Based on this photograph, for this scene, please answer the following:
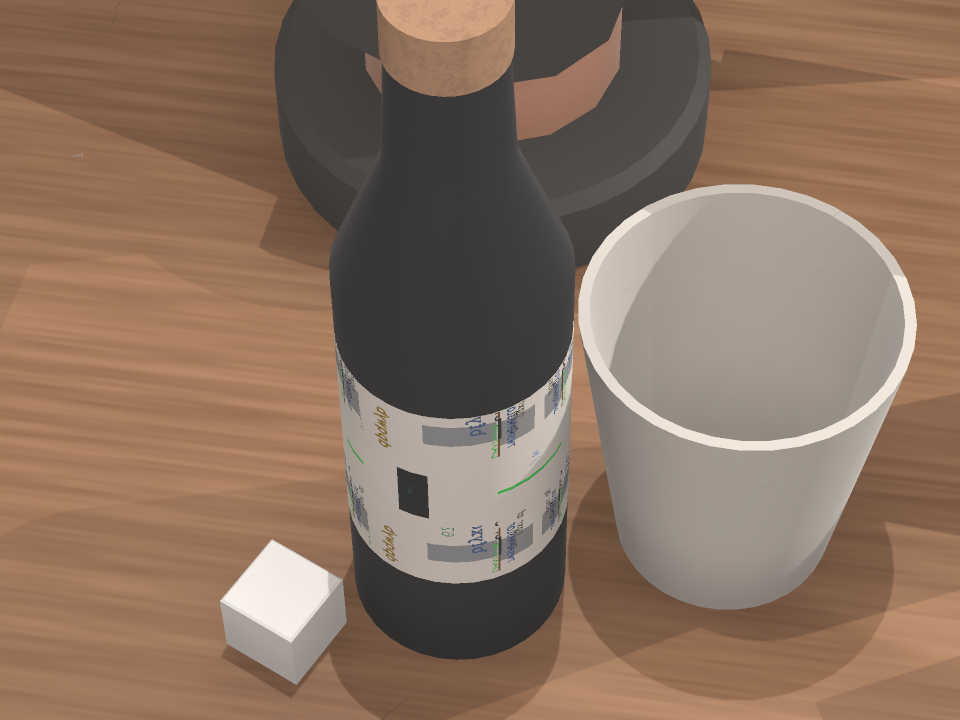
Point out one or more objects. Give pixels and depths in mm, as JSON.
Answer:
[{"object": "cup", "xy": [741, 363], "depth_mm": 756}, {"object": "bottle", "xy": [454, 346], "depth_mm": 623}]

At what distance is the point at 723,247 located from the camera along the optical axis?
2.377 ft

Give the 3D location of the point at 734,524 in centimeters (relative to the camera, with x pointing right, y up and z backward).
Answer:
(6.7, -4.3, -69.7)

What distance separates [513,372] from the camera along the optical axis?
635mm

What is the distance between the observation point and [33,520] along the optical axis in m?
0.765

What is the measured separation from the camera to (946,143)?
33.43 inches

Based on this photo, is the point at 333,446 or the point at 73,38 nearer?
the point at 333,446

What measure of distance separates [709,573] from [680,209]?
0.330 feet

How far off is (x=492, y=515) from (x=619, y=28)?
0.633ft

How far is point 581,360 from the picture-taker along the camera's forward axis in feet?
2.618

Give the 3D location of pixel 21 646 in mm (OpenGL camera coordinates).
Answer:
(-128, -80, -740)

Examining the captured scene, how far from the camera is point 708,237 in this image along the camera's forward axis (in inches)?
28.38

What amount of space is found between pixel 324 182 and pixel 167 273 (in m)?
0.057

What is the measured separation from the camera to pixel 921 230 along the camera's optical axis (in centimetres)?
82.7

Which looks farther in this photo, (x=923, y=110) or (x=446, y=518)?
(x=923, y=110)

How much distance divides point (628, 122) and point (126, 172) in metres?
0.163

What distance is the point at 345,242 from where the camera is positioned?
63.1cm

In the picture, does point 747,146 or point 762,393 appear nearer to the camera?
point 762,393
